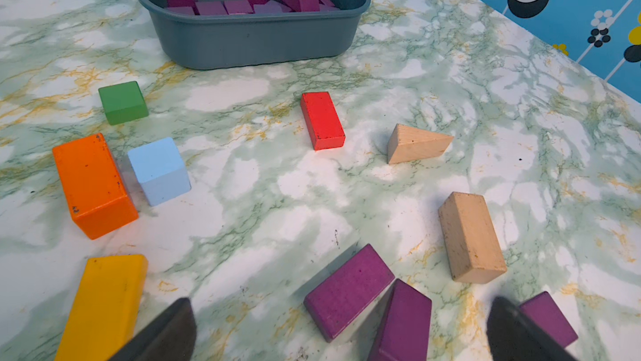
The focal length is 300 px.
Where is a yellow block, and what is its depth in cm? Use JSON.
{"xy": [102, 320], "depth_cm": 16.3}
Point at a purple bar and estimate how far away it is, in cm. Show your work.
Location: (349, 290)
Edges: (315, 321), (384, 262)
Size in pixels = √((384 - 315)² + (321 - 262)²) = 91 px
Actual size ≈ 6.1 cm
Distance from the camera = focal length · actual size / size in pixels = 300 · 6.1 / 91 = 20.1 cm
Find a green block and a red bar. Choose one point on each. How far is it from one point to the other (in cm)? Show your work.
Green block: at (122, 100), depth ≈ 25.6 cm
Red bar: at (316, 102), depth ≈ 30.6 cm
Offset across the image ≈ 16.4 cm
Depth offset = 30.6 - 25.6 = 5.0 cm
Straight-line distance = √(offset across the image² + depth offset²) = √(16.4² + 5.0²) = 17.1 cm
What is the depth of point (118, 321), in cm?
16.4
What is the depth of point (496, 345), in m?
0.09
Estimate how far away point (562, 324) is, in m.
0.20
